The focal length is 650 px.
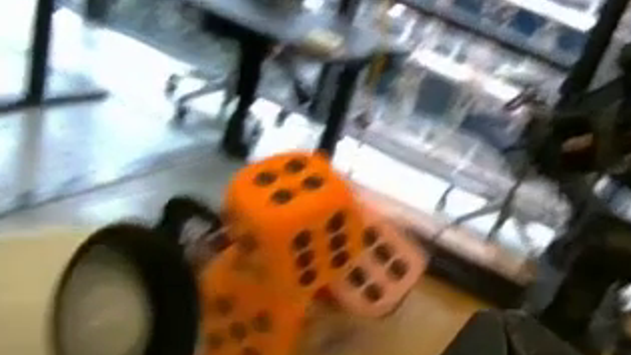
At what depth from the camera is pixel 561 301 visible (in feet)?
2.614

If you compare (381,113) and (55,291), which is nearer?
(55,291)

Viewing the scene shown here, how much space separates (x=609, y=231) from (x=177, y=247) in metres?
0.518

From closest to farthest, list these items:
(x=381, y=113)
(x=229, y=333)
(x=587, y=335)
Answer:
(x=229, y=333) → (x=587, y=335) → (x=381, y=113)

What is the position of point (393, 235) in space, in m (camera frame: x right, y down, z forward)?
(0.080, 0.059, 0.649)

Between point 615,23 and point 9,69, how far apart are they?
3161 millimetres

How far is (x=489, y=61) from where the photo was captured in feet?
10.731

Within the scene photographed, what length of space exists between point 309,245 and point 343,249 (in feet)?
0.139

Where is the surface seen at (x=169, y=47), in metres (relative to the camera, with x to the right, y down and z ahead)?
(-0.861, -0.784, 4.235)

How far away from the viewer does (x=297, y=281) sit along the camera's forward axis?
0.549 m

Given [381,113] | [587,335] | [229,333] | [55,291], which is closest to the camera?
[55,291]

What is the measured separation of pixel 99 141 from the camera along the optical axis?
3.138 metres

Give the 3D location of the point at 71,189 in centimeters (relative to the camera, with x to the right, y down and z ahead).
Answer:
(-92.5, 5.4, 270.7)

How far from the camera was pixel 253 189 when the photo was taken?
1.807ft

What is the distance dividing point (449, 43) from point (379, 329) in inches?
111.08

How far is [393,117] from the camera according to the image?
3594mm

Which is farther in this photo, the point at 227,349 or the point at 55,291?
the point at 227,349

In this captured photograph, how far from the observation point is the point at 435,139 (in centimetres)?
351.7

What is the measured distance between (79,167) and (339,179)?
2.523 m

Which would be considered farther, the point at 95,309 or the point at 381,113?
the point at 381,113

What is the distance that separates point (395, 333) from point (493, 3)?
279.9 centimetres

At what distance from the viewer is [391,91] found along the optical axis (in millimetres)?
3560

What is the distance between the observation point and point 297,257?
53.8cm
